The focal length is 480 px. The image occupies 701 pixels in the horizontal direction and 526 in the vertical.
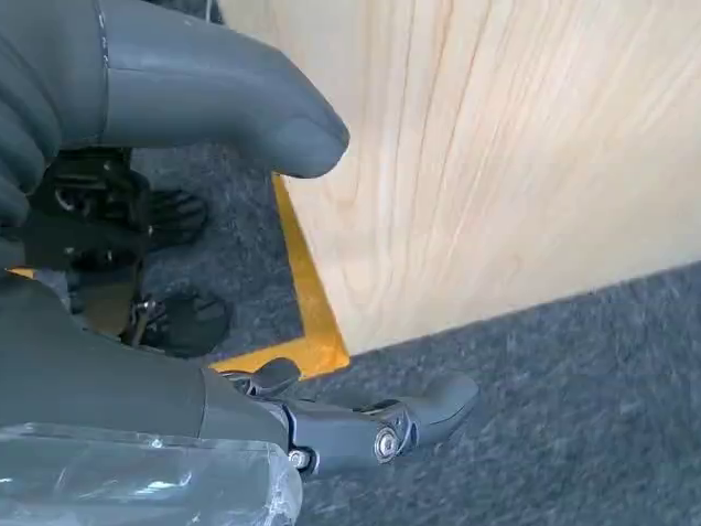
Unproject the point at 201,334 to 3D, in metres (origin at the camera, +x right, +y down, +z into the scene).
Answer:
(-0.232, 0.111, 0.740)

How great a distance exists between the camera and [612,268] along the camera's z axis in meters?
0.63

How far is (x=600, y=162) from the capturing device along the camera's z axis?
0.31 metres

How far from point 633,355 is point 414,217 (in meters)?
0.57

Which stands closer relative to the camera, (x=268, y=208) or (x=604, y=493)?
(x=604, y=493)

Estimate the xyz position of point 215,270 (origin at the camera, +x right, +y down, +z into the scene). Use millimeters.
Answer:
(-223, 13, 789)

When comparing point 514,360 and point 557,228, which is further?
point 514,360

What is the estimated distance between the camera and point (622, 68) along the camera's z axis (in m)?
0.22

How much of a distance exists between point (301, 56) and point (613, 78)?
6.02 inches

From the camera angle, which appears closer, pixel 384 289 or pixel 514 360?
pixel 384 289

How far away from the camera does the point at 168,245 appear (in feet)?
2.61

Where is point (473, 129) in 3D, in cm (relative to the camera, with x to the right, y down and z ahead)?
(6.0, -6.5, 23.3)

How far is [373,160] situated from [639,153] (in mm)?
192

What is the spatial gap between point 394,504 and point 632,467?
0.34 metres

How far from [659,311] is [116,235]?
29.72 inches

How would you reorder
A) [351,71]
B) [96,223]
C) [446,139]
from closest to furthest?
[351,71] < [446,139] < [96,223]

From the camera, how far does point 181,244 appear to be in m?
0.80

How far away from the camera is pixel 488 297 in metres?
0.59

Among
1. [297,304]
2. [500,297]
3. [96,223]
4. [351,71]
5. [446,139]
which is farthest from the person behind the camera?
[297,304]

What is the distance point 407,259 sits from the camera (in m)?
0.39

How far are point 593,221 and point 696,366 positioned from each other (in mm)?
454

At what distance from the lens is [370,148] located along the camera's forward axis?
0.744ft

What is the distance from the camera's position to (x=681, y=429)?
2.205 feet
